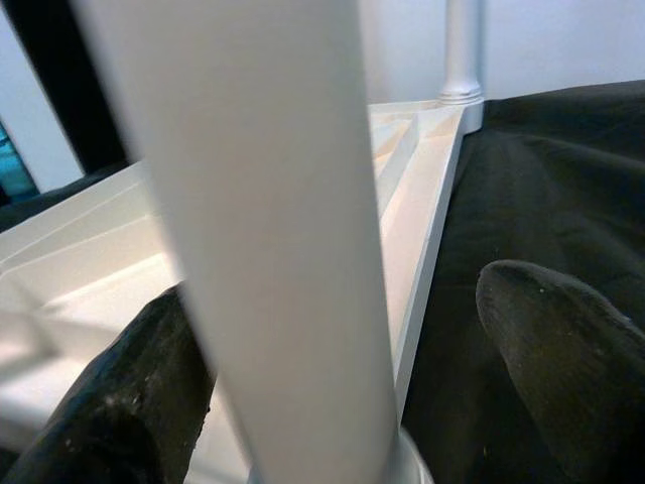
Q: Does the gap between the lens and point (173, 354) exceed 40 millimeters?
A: yes
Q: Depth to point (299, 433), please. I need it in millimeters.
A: around 72 millimeters
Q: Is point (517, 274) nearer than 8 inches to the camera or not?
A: yes
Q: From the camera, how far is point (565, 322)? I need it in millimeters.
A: around 69 millimeters
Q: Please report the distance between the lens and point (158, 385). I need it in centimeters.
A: around 6.4 centimeters
